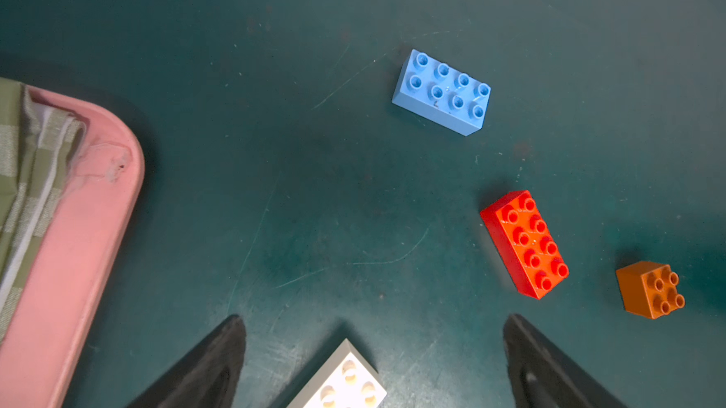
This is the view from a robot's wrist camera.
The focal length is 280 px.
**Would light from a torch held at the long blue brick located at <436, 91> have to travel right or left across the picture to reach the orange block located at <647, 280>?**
right

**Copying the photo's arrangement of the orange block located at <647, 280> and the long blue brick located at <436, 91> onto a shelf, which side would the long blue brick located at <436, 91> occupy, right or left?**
left

